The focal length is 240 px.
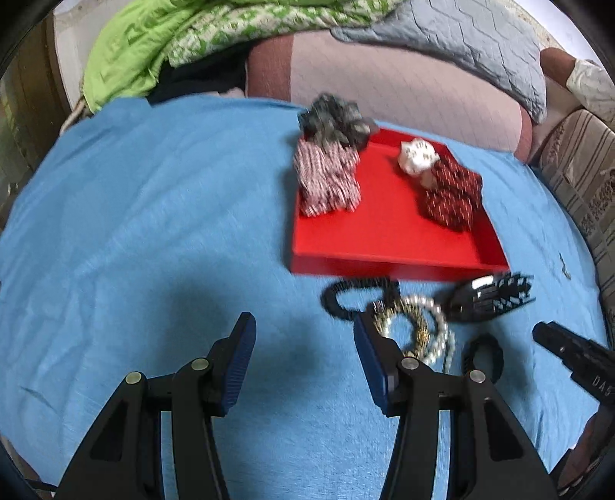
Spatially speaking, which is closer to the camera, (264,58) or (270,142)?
(270,142)

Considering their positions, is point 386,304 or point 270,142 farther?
point 270,142

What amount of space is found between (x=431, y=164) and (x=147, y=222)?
34.7 centimetres

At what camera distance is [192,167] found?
0.266 meters

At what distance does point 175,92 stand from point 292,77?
263 mm

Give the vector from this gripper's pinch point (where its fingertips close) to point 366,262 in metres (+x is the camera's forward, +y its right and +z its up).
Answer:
(0.054, 0.048, 0.031)

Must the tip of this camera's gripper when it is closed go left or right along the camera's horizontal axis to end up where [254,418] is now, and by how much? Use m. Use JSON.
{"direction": "left", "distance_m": 0.036}

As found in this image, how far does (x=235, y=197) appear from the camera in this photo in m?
0.244

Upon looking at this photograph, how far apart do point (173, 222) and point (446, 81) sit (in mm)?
587

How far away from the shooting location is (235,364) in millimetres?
80

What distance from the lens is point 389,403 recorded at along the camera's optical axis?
64 mm

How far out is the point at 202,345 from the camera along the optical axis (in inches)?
6.33

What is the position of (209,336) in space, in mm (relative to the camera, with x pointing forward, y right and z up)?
(166, -75, -61)

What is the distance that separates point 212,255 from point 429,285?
207mm

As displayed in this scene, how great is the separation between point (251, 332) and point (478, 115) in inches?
25.25

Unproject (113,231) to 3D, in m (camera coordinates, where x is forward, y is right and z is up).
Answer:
(0.201, -0.217, 0.030)

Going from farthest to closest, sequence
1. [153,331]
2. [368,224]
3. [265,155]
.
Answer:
[265,155] > [368,224] > [153,331]

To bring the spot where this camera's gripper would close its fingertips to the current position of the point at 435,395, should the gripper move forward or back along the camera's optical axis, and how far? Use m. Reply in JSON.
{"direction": "back", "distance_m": 0.073}

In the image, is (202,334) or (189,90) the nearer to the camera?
(202,334)

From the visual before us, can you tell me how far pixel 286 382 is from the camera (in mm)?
154

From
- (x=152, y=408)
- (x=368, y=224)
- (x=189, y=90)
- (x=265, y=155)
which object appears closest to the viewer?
(x=152, y=408)

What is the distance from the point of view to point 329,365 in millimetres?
164

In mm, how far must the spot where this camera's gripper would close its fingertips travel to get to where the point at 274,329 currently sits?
55

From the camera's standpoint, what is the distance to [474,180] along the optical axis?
22.7 centimetres

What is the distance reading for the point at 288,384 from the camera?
0.154 m

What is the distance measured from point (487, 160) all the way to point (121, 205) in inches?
26.70

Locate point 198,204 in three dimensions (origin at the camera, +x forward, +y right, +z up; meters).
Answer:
(0.234, -0.116, 0.058)
